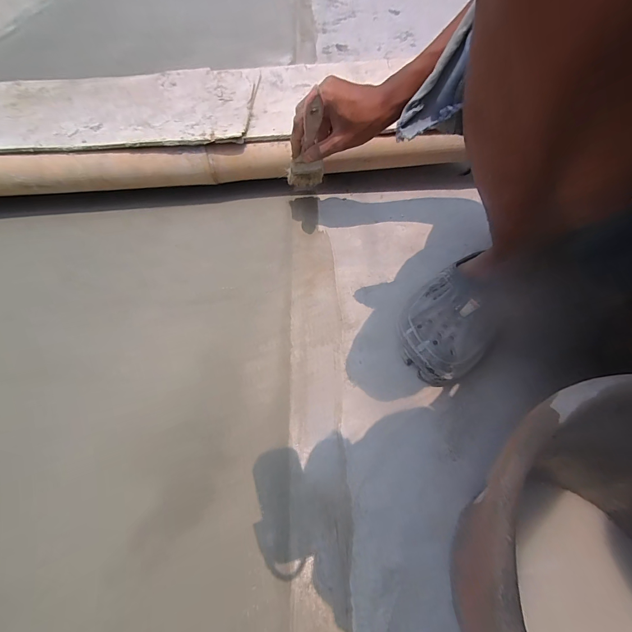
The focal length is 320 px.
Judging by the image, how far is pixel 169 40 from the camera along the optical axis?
0.913 meters

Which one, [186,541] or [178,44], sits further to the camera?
[178,44]

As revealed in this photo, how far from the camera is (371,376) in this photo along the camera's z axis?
39.9 cm

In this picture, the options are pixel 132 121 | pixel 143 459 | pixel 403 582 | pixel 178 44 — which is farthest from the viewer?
pixel 178 44

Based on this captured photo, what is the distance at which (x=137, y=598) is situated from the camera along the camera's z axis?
0.934 ft

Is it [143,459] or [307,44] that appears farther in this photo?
[307,44]

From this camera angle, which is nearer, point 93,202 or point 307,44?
point 93,202

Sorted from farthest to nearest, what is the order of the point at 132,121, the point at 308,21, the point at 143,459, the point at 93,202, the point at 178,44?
the point at 308,21
the point at 178,44
the point at 93,202
the point at 132,121
the point at 143,459

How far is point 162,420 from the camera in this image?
0.383m

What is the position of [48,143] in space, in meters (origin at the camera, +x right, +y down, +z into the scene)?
(-0.427, -0.274, 0.503)

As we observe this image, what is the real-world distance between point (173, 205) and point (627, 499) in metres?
0.711

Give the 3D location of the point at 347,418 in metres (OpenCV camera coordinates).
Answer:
(0.037, 0.121, 0.369)

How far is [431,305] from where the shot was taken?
0.411 metres

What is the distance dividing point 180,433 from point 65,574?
0.153 meters

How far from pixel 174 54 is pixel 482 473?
1238mm

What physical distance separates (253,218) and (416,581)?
20.90 inches

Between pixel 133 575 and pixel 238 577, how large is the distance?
99 mm

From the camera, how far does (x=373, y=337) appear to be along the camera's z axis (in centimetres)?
42.6

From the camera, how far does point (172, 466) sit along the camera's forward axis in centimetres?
34.9

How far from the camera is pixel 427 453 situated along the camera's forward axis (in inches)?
13.76

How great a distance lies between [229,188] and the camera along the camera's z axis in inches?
22.31

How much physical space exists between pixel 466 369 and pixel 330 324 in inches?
7.05

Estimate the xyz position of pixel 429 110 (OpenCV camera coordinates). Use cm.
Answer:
(9.4, -17.0, 26.1)
